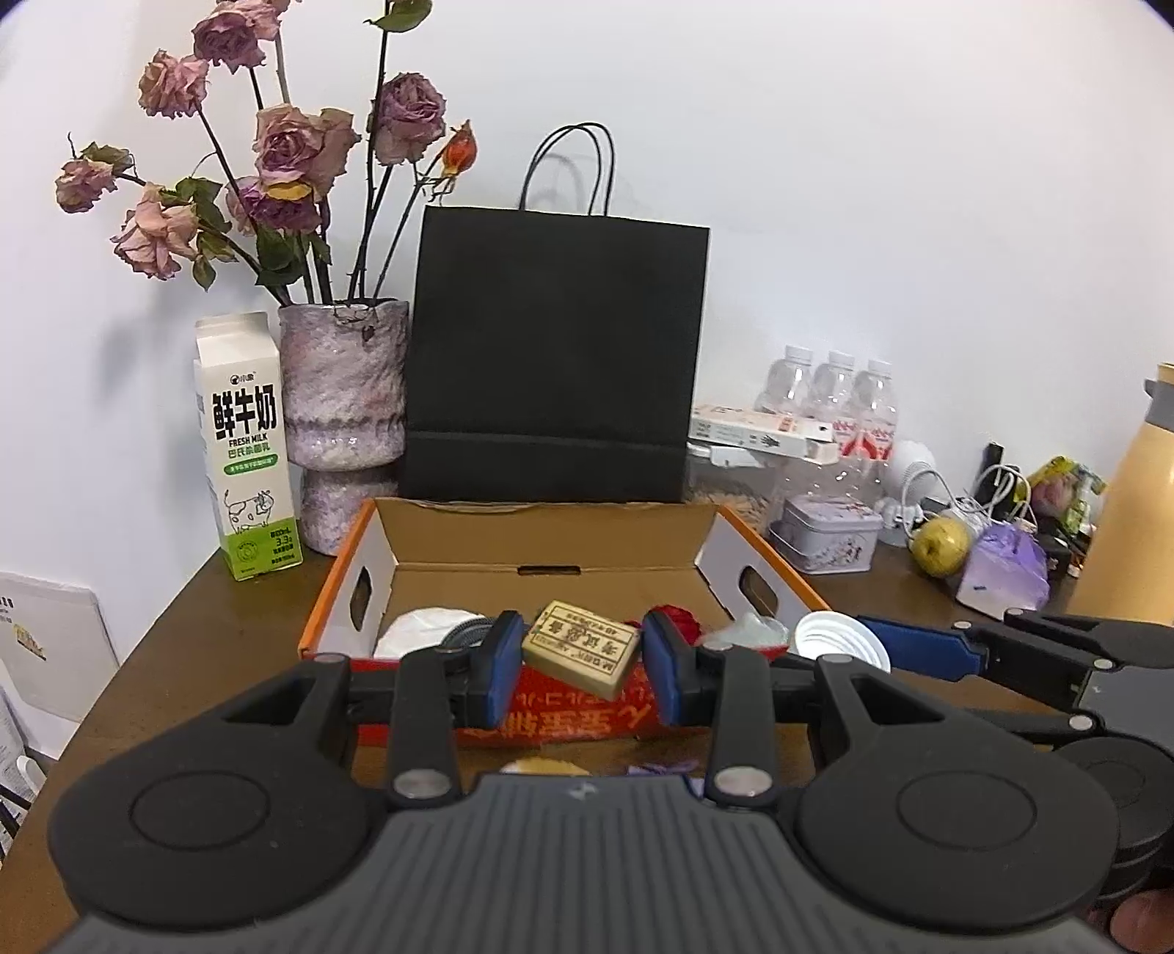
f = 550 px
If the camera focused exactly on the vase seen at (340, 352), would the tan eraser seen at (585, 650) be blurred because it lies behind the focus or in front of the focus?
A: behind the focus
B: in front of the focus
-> B: in front of the focus
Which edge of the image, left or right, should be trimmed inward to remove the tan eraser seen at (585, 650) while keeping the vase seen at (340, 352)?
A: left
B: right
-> B: right
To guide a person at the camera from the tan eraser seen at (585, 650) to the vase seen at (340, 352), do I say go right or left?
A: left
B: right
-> A: left
